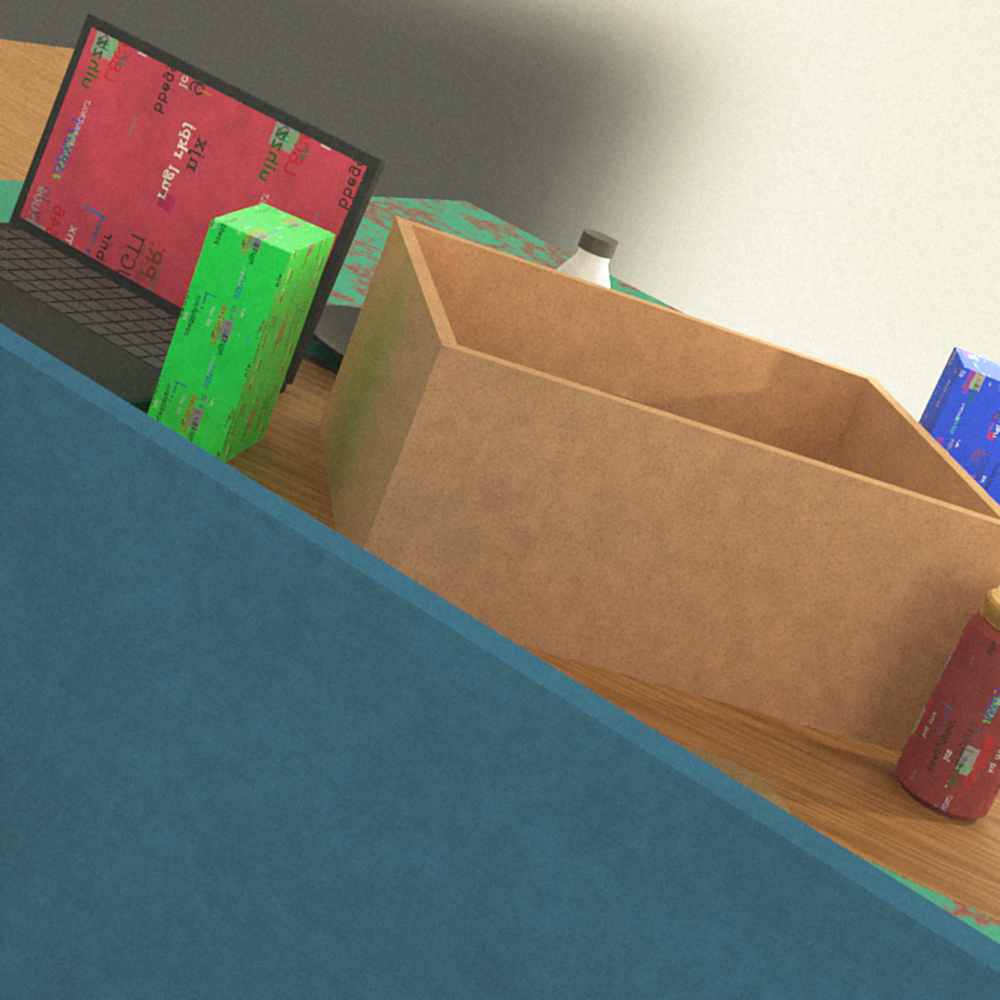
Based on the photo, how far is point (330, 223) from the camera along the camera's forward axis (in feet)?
4.732

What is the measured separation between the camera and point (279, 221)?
1.285m

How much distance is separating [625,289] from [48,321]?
1.044m

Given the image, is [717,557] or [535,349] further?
[535,349]

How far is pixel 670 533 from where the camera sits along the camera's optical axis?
3.862 feet

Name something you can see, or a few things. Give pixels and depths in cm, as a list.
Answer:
- box (239,328): 124.1 cm

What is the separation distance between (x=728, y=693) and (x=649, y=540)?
0.125 m

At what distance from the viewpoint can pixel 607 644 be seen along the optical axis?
1201mm

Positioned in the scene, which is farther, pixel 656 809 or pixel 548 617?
pixel 548 617

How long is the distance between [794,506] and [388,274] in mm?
346

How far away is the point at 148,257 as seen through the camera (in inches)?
59.63

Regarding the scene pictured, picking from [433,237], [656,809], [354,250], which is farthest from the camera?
[354,250]

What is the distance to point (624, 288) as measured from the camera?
7.563ft

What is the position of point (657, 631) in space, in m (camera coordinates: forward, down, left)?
(1.203, 0.083, -0.100)

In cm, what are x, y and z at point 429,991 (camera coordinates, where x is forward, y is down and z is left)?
(75.1, 19.4, 2.8)

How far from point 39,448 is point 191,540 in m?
0.089

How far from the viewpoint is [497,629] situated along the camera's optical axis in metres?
1.186

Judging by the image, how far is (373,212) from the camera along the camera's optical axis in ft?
7.137
